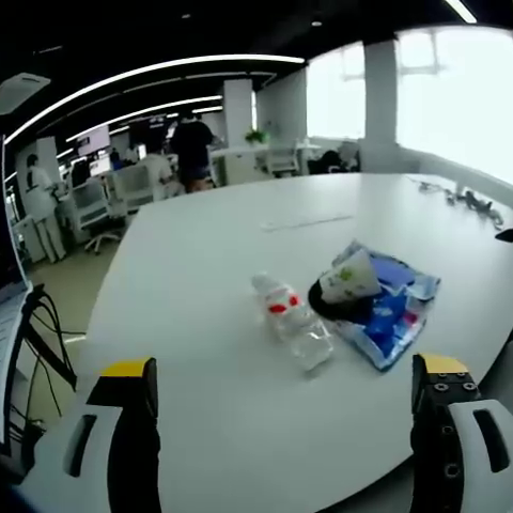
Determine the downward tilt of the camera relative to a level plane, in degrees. about 31 deg
